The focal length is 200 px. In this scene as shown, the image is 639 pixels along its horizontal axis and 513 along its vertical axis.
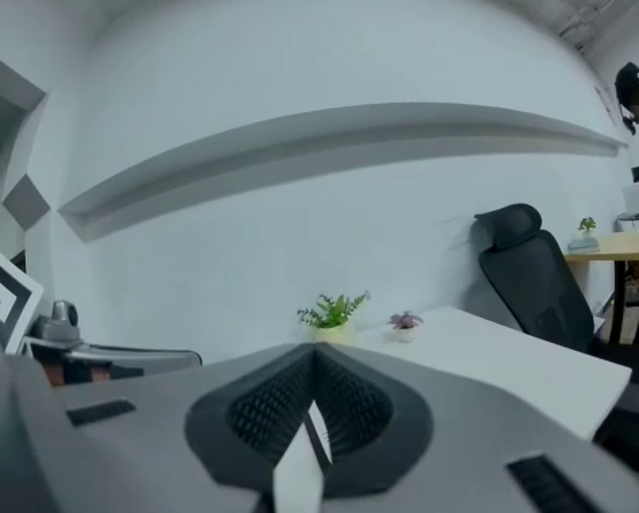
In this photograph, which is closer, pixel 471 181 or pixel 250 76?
pixel 250 76

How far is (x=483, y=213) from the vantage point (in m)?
0.679

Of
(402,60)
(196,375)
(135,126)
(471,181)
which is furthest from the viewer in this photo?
(471,181)

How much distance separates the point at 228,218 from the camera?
676 millimetres

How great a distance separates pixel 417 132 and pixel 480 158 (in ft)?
1.121

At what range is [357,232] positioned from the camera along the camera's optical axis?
702 millimetres

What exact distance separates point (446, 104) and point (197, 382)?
94.0cm

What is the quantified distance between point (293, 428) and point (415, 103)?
2.768 ft

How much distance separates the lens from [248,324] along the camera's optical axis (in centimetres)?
67.9

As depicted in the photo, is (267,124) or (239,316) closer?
(267,124)

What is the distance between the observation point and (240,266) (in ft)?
2.226

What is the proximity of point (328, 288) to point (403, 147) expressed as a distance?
2.028 ft

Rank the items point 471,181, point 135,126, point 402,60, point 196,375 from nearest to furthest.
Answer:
point 196,375 < point 135,126 < point 402,60 < point 471,181

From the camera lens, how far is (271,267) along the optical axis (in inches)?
26.95

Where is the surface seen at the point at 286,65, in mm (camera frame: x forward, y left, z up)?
(523, 108, 651)

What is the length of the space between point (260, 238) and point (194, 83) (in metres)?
0.626

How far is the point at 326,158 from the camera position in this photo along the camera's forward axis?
69.6 cm

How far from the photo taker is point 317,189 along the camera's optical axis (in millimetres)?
694

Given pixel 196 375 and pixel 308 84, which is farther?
pixel 308 84

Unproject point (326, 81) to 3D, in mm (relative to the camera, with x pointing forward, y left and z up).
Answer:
(531, -29, 568)

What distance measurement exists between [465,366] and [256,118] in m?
0.832

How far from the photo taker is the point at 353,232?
70.1cm

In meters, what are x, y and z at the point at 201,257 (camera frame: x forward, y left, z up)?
(0.670, 0.425, -0.007)
